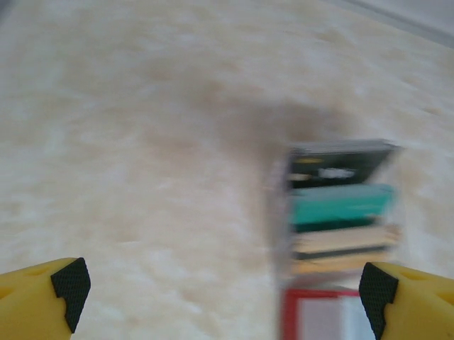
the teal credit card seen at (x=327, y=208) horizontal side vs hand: right
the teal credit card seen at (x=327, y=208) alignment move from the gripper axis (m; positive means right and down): 0.086, 0.057
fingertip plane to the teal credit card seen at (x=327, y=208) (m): 0.126
